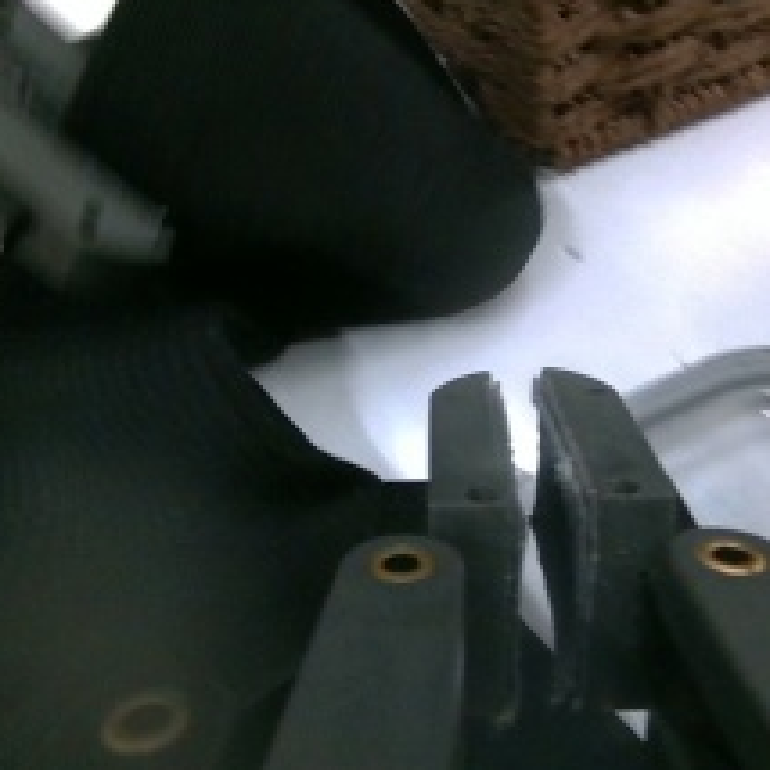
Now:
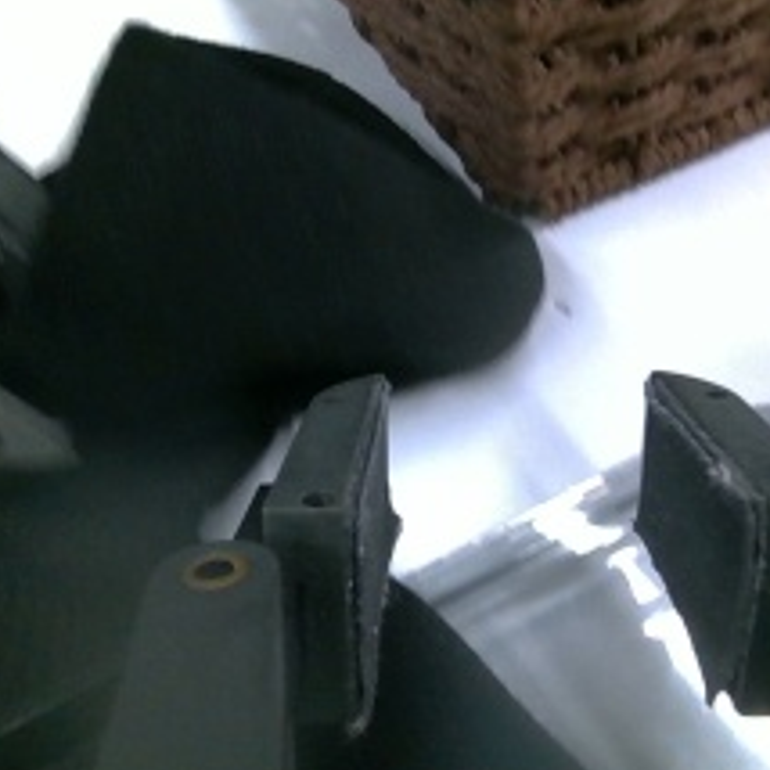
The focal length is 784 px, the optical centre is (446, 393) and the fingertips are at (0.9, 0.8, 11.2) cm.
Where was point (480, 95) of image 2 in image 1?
[500, 42]
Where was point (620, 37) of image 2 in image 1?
out of view
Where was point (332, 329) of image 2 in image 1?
[350, 232]
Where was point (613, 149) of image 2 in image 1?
[628, 101]
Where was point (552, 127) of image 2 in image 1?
[568, 75]
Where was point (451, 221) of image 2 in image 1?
[465, 153]
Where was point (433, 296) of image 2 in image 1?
[444, 234]
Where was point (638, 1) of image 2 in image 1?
out of view
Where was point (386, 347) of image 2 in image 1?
[390, 268]
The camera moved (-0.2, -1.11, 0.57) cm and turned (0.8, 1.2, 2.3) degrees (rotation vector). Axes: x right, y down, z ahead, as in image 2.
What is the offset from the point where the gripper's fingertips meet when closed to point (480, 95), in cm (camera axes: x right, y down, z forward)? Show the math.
In image 1: (500, 42)
Lens distortion: small
With the camera's turn undone = (500, 42) rotated by (-0.8, -1.2, -2.3) degrees = (469, 54)
Parallax in y = 54 - 95 = -41 px
Pixels from centre = 54 - 393 = -339 px
Depth = (focal length · move down - pixels from centre · move ahead) / parallax = (784 · (-1.11) - (-339) · 0.57) / (-41) = (-870.24 - (-193.23)) / (-41) = -677.01 / (-41) = 16.5 cm
Right of the camera = (x - centre x) · depth / focal length = (480 - 446) · 16.5 / 784 = 0.7 cm
Down from the camera = (y - centre y) · depth / focal length = (95 - 393) · 16.5 / 784 = -6.3 cm
Offset = (right, down, depth) - fingertips = (0.7, -6.3, 16.5) - (0.9, 0.8, 11.2) = (-0.2, -7.1, 5.3) cm
Between the fingers? no
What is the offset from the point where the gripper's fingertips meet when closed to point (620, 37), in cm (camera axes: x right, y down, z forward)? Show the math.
In image 1: out of view, so can't triangulate
Depth by eye ≈ 14.7 cm
Right of the camera = (x - centre x) · depth / focal length = (620 - 446) · 14.7 / 784 = 3.3 cm
Down from the camera = (y - centre y) · depth / focal length = (37 - 393) · 14.7 / 784 = -6.7 cm
Offset = (right, down, depth) - fingertips = (3.3, -6.7, 14.7) - (0.9, 0.8, 11.2) = (2.4, -7.5, 3.5) cm
Between the fingers? no
